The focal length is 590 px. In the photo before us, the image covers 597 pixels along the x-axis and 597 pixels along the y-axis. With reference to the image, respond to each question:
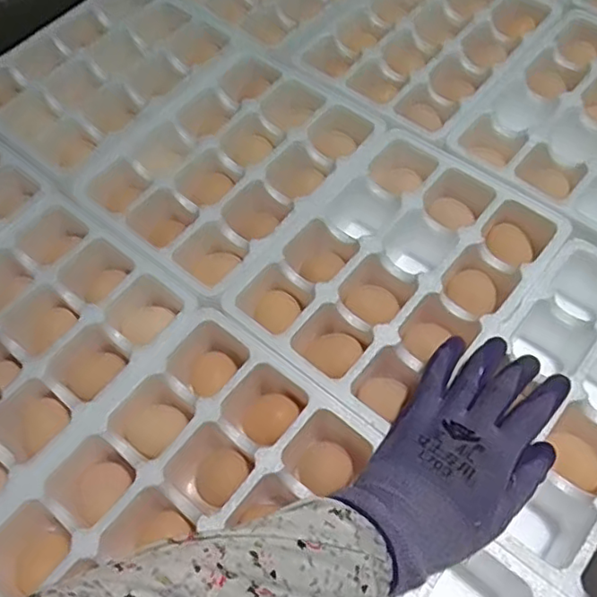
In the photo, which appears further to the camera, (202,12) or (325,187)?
(202,12)

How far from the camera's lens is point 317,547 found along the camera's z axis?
0.31 metres

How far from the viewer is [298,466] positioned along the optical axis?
1.441 feet

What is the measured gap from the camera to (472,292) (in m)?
0.50

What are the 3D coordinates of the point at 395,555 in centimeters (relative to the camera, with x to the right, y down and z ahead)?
(5.3, 14.1, 32.4)

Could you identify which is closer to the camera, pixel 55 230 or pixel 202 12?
pixel 55 230

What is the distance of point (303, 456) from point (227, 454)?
0.06 meters

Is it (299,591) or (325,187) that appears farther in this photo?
(325,187)

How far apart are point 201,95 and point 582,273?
1.275 feet

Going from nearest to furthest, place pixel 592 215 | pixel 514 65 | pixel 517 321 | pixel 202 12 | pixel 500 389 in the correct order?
pixel 500 389 < pixel 517 321 < pixel 592 215 < pixel 514 65 < pixel 202 12

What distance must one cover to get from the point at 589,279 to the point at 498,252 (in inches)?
2.91

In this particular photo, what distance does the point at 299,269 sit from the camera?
20.03 inches

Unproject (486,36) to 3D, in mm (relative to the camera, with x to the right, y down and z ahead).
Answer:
(194, -271, 611)

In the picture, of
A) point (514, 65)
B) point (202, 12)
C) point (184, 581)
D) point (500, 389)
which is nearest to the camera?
point (184, 581)

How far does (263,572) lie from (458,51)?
528mm

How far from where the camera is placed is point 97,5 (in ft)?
2.11

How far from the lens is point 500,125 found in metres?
0.55

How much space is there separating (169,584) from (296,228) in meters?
0.30

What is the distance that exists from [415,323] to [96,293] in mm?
277

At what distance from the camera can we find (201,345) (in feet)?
1.54

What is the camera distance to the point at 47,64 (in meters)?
0.60

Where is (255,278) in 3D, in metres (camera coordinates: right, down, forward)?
(-0.035, -0.016, 0.479)

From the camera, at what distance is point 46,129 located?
567mm
